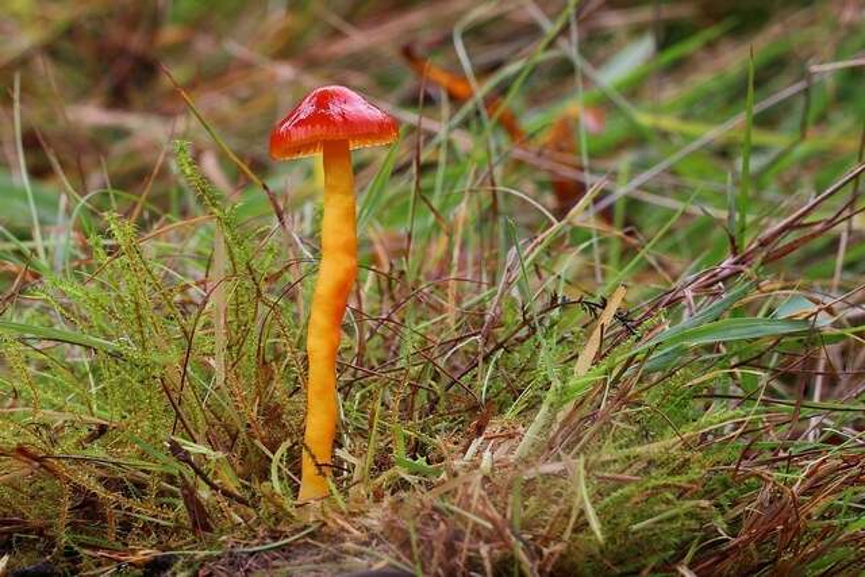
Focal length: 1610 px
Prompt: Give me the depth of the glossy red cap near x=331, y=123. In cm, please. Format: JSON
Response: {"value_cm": 27.2}

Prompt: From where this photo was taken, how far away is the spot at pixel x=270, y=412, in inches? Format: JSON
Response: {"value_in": 12.1}

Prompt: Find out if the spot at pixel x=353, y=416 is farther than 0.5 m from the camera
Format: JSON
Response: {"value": false}

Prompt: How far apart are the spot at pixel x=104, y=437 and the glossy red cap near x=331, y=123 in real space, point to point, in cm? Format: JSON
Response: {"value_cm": 8.3}

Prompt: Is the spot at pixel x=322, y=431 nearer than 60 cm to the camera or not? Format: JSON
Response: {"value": true}

